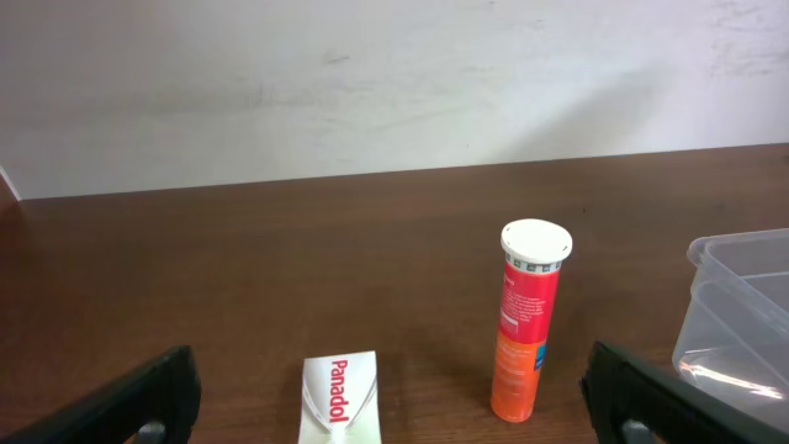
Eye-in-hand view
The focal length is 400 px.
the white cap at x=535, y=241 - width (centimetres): 3
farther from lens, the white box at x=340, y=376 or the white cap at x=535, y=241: white box
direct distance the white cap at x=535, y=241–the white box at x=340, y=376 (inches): 6
